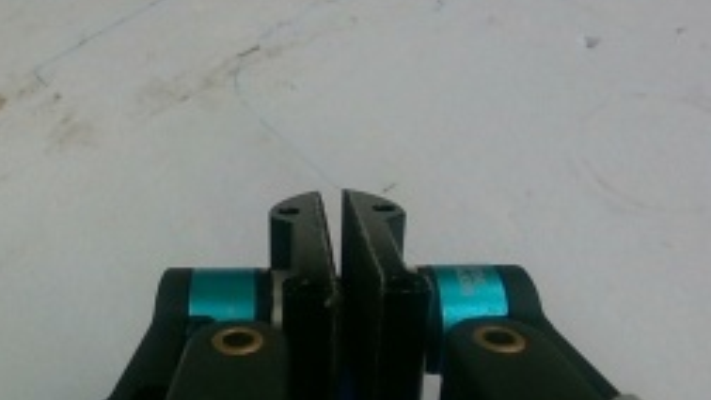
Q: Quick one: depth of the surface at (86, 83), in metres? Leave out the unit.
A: 0.236
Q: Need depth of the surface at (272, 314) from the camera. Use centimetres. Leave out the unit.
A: 8.4
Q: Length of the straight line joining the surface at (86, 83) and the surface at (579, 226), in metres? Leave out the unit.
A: 0.186
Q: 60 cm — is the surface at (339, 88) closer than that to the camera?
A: Yes
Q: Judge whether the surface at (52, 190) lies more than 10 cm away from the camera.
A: Yes
